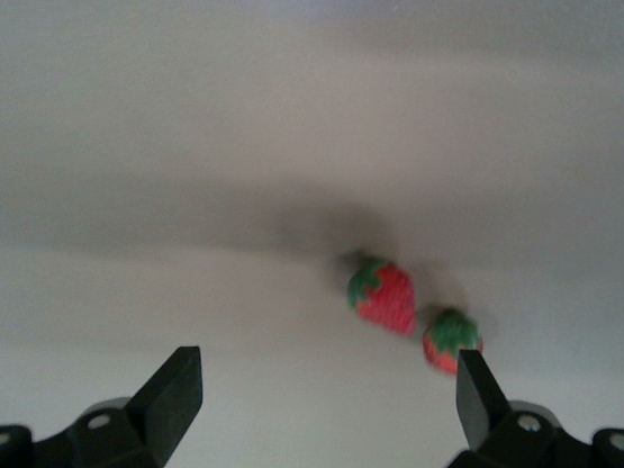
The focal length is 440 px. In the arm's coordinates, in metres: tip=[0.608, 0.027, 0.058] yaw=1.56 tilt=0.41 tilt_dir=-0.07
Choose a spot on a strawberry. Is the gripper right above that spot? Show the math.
Strawberry: pixel (380, 290)
Spot straight below the gripper: (343, 252)
Offset right in the image ≈ 0.018 m
Offset up in the image ≈ -0.005 m
Image right, in the arm's axes = (cos(yaw), sin(yaw)) = (cos(1.56), sin(1.56)) = (0.011, 1.000)
Image up, in the arm's axes = (-sin(yaw), cos(yaw)) = (-1.000, 0.011)
Move = offset right × image right + offset up × image up = 0.018 × (0.011, 1.000) + (-0.005) × (-1.000, 0.011) = (0.005, 0.018) m
Goal = tip + move = (0.608, 0.027) + (0.005, 0.018) = (0.613, 0.045) m
Length of the move = √(0.005² + 0.018²) = 0.019 m
Lined up (within 0.02 m)? 0.019 < 0.02, so yes
